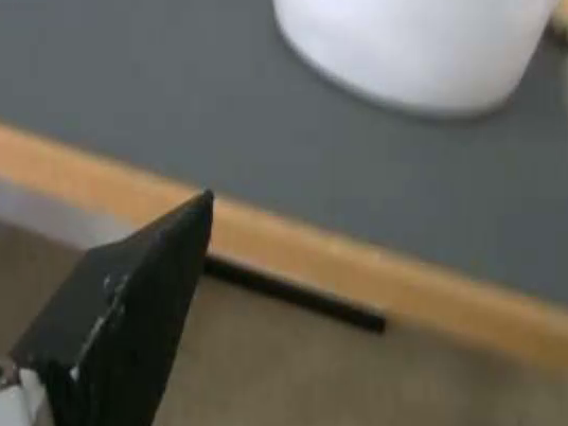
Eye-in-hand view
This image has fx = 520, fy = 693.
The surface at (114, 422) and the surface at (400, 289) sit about 0.152 meters from each other.
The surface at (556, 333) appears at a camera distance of 0.205 meters.
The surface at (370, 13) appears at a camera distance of 0.264 meters.
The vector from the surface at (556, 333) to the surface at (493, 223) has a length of 0.051 meters.
